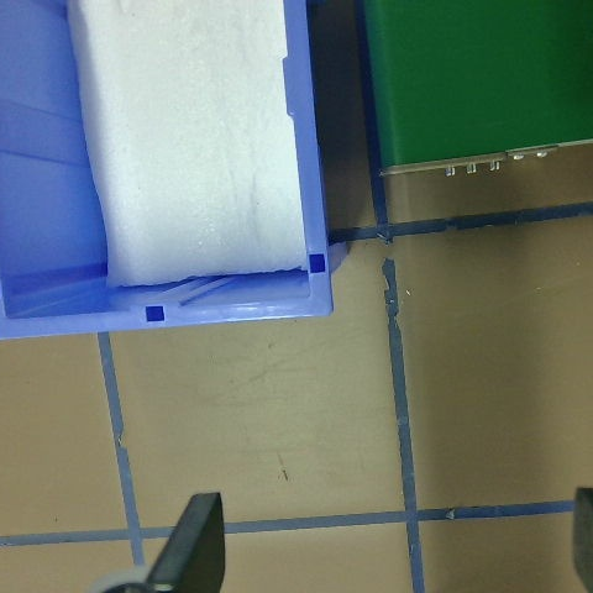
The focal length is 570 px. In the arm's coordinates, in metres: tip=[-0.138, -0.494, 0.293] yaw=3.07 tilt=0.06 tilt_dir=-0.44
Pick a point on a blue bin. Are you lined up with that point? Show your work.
Blue bin: pixel (24, 184)
Going straight down, the gripper lands at: (388, 335)
Gap right in the picture ≈ -0.225 m
Gap up in the picture ≈ 0.114 m
Picture right, in the arm's axes = (cos(yaw), sin(yaw)) = (cos(3.07), sin(3.07)) = (-0.997, 0.072)
Picture up, in the arm's axes = (-sin(yaw), cos(yaw)) = (-0.072, -0.997)
Move = gap right * picture right + gap up * picture up = -0.225 * (-0.997, 0.072) + 0.114 * (-0.072, -0.997) = (0.216, -0.130) m
New position = tip + move = (-0.138, -0.494) + (0.216, -0.130) = (0.078, -0.624) m
Length of the move = sqrt(0.216^2 + (-0.130)^2) = 0.252 m
Lined up (within 0.02 m)? 0.252 >= 0.02, so no
